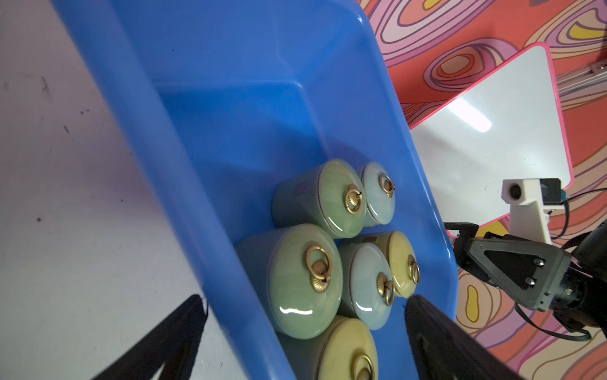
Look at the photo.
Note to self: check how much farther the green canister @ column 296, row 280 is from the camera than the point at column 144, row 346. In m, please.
0.079 metres

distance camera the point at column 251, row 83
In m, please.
0.268 metres

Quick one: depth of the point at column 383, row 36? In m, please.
0.411 metres

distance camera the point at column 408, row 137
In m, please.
0.274 metres

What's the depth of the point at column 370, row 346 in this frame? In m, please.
0.174 metres

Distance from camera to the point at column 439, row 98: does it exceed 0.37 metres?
Yes

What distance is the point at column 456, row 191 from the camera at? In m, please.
0.506 metres

